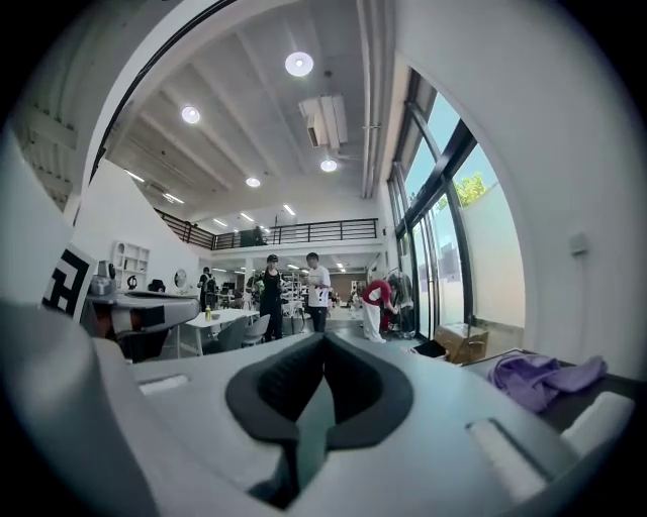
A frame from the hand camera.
Q1. Point x=315, y=306 further away than point x=399, y=257?
A: Yes
B: No
A1. B

Q2. camera to point x=326, y=167 distance pls
A: 4.1 m
B: 2.5 m
A2. A

Q3. Where along the depth axis is point x=411, y=137, counting from the camera?
A: 19.4 m
B: 9.6 m
C: 2.4 m
D: 4.8 m
A3. C

Q4. farther from camera: point x=390, y=339 than point x=378, y=149?
A: No
B: Yes
A4. A

